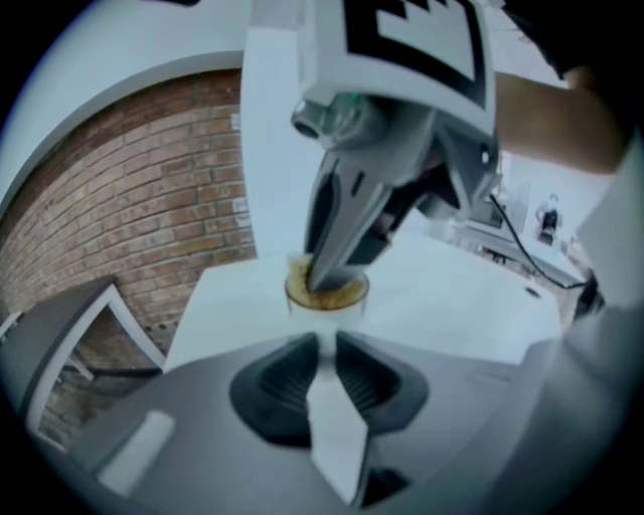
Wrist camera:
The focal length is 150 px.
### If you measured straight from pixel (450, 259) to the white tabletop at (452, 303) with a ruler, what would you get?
22.7 cm

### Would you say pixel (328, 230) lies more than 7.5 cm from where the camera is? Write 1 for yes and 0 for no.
1

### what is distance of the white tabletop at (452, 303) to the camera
22.0 cm

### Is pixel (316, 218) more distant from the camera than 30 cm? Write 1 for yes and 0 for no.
0

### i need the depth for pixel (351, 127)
6.2 cm

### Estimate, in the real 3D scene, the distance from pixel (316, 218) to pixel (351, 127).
8.2 cm

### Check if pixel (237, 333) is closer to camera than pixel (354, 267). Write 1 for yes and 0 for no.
0

